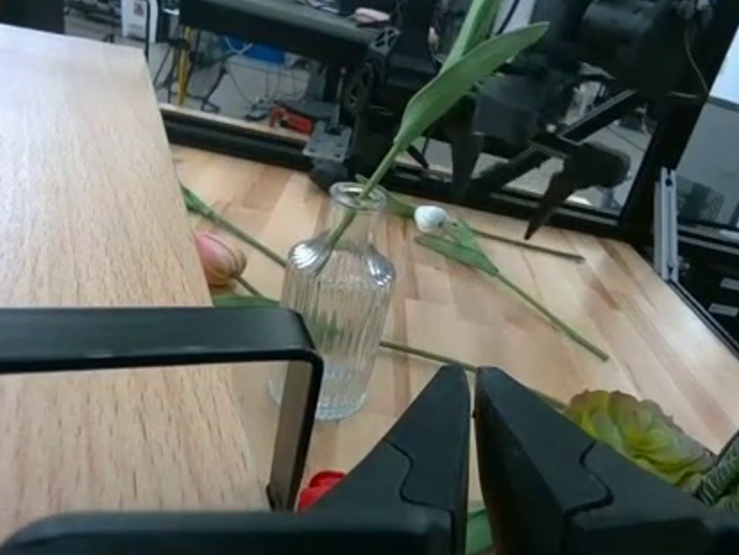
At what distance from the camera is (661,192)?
2.529 feet

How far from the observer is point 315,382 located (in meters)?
0.081

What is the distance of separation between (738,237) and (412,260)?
0.591 meters

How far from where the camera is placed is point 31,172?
6.82 inches

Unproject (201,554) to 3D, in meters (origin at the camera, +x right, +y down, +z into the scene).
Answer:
(-0.010, 0.017, 0.036)

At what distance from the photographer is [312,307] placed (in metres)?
0.340

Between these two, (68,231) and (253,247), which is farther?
(253,247)

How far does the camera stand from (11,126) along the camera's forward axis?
0.198 m

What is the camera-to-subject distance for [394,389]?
39.5 cm

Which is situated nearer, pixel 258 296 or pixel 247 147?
pixel 258 296

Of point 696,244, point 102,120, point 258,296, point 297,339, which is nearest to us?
point 297,339

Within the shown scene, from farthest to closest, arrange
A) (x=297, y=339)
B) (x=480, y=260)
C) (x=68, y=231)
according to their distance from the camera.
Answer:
(x=480, y=260) → (x=68, y=231) → (x=297, y=339)

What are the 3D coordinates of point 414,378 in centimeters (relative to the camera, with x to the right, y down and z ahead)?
(3.3, 7.2, 40.9)

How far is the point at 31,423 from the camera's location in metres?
0.097

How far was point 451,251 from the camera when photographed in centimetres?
62.0

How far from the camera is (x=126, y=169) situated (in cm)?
18.9

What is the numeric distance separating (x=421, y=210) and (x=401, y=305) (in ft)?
0.620

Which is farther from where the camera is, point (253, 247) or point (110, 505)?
point (253, 247)

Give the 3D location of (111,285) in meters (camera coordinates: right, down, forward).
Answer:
(-0.057, 0.002, 0.135)

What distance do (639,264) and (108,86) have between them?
2.264 feet

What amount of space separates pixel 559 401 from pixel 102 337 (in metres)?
0.394

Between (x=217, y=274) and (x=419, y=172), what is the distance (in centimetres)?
42.3

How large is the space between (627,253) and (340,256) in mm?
587
